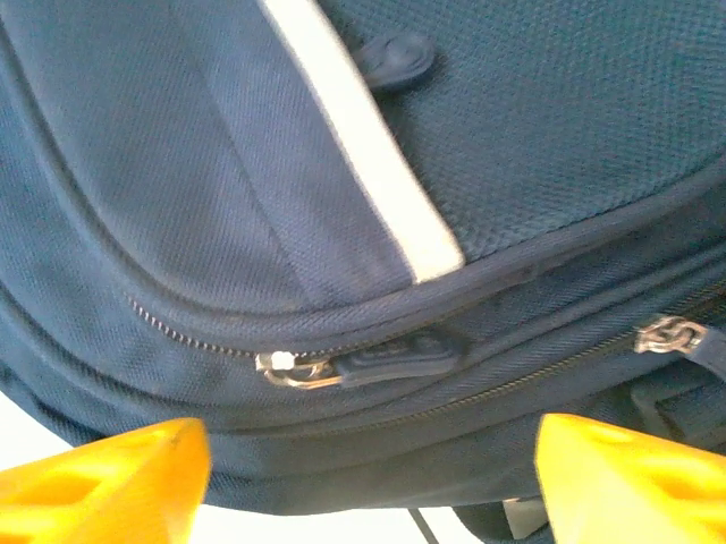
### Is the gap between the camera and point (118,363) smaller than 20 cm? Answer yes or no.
Yes

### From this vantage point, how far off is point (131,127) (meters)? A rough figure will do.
0.10 m

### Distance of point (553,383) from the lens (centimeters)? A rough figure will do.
11 cm

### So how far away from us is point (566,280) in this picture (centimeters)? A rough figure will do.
10 cm

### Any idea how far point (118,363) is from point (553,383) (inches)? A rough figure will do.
4 in

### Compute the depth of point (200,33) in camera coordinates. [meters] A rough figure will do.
0.10 m

